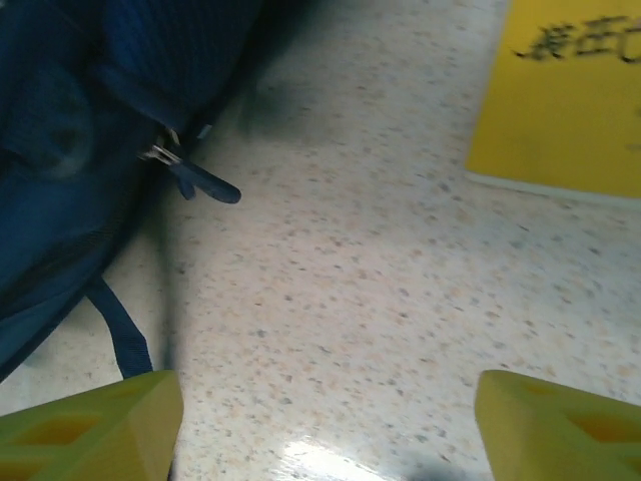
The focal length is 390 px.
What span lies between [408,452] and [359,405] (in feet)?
0.097

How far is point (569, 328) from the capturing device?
0.153 metres

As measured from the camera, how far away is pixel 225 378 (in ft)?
0.741

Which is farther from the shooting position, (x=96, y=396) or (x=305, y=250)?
(x=305, y=250)

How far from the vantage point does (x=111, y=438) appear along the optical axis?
0.213 feet

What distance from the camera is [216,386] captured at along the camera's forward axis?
0.747 feet

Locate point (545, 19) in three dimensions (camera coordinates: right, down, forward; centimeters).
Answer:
(9.0, -9.0, 15.6)

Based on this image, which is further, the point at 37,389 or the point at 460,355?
the point at 37,389

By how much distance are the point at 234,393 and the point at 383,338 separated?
9.5cm

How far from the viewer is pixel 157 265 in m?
0.261

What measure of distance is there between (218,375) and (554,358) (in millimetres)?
172

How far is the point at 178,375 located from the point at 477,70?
236mm

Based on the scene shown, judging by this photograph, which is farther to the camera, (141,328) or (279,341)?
(141,328)

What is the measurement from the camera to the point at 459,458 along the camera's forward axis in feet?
0.543

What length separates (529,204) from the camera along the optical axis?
0.538 ft

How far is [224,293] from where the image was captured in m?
0.232

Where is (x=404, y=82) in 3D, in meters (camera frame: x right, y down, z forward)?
(0.041, -0.081, 0.195)
